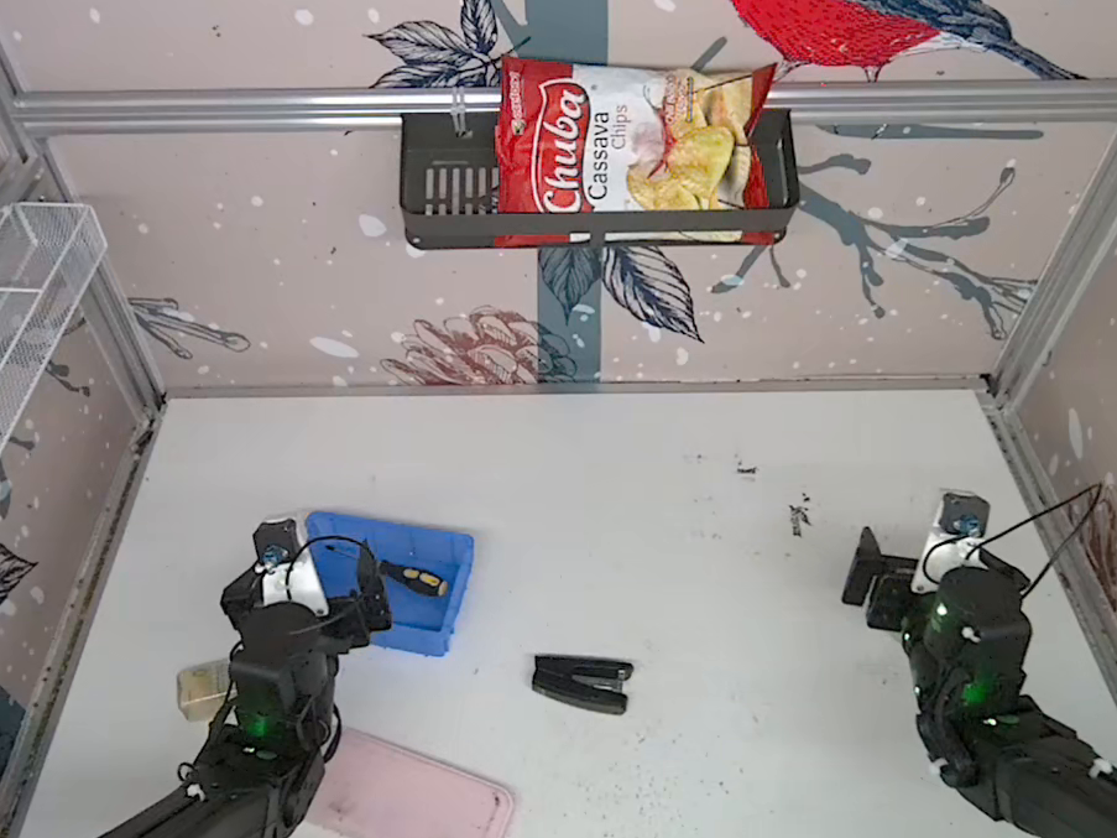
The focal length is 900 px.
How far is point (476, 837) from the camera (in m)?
0.83
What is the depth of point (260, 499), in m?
1.12
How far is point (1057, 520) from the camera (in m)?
1.15
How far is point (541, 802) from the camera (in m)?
0.88
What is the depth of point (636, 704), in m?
0.94
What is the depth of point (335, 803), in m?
0.85
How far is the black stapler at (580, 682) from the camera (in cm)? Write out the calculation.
Edges: (533, 674), (626, 690)
Actual span ≈ 9.8 cm
Span in pixels = sqrt((626 - 533)^2 + (690 - 674)^2) = 94 px
Depth = focal length * actual span / span in pixels = 900 * 9.8 / 94 = 93.8 cm
